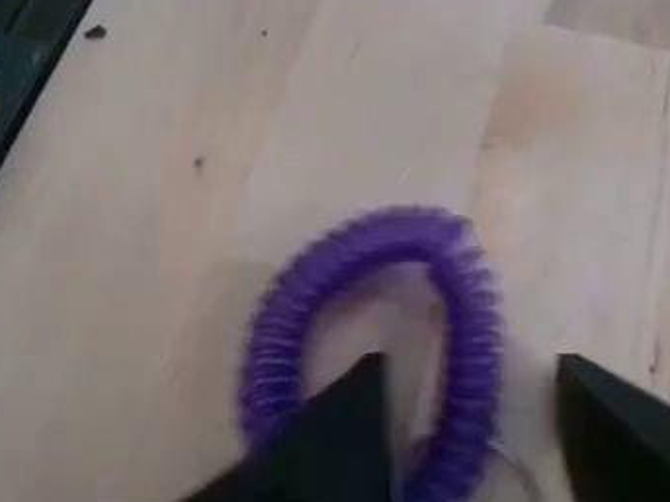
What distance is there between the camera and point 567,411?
0.255ft

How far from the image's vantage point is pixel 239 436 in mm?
80

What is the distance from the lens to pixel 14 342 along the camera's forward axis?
85mm

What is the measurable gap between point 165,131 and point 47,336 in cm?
3.1

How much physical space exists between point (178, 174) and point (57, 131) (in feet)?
0.063

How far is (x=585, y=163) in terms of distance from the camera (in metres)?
0.087

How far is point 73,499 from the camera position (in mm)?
79

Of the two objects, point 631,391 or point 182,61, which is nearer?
point 631,391

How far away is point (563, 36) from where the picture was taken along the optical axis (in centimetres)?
9.3

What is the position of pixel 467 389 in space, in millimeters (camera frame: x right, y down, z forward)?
(18, 19, 83)

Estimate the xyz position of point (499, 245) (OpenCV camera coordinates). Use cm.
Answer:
(2.2, -0.1, 8.3)

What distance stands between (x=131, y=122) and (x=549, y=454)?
0.073m

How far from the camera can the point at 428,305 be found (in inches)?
3.55

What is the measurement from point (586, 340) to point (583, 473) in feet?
0.057

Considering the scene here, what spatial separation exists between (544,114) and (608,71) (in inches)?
0.50

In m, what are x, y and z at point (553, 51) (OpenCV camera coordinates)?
(0.034, -0.031, 0.094)

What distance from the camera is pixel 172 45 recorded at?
9.8 cm

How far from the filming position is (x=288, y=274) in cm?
8.9
